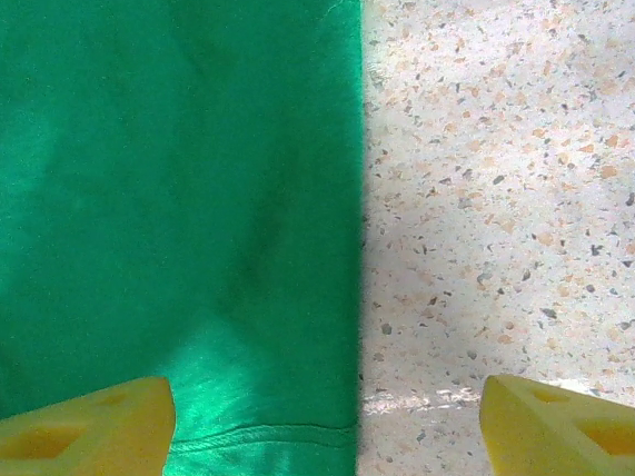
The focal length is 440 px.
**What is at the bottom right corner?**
A yellow gripper finger

**I need the actual distance from the t-shirt at (129, 188) to the spot at pixel (539, 424), not the on-screen one. (in inches) Reply in plain English.**
Looks like 5.7 inches.

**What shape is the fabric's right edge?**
It is an almost straight line.

**What's the distance from my viewpoint to the t-shirt at (129, 188), in inches? Reply in plain English.**
That's 6.3 inches.

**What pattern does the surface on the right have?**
It is pale with scattered brown, orange and grey specks.

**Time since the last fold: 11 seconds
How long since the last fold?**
It has been 11 seconds since the last fold.

**Camera distance of the spot at pixel (285, 170), in inches? Reply in plain English.**
5.8 inches.

